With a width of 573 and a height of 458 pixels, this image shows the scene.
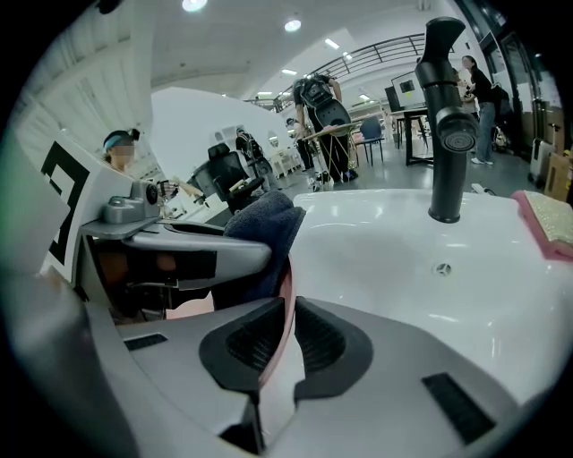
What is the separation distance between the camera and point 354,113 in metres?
3.381

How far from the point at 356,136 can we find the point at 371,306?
2.811m

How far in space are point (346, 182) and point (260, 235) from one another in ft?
6.284

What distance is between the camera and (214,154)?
5.407 ft

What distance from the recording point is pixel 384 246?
0.494ft

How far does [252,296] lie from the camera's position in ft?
0.362

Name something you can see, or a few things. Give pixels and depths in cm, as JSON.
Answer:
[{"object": "cloth", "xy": [266, 221], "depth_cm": 12.1}]

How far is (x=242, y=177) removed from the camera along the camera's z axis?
6.279 ft

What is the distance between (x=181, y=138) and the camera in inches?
73.56

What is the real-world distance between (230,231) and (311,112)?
5.856 feet

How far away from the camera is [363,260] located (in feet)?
0.506

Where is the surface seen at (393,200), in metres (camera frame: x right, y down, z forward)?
(0.168, -0.049, 0.187)

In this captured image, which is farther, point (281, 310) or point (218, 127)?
point (218, 127)

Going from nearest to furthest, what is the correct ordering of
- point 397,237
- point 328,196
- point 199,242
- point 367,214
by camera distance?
point 199,242 → point 397,237 → point 367,214 → point 328,196

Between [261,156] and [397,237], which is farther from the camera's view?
[261,156]

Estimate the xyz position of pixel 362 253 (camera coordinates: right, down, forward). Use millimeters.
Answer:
(92, 29, 161)

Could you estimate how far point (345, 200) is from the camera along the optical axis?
0.248m

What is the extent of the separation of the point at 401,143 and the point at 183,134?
4.683 m
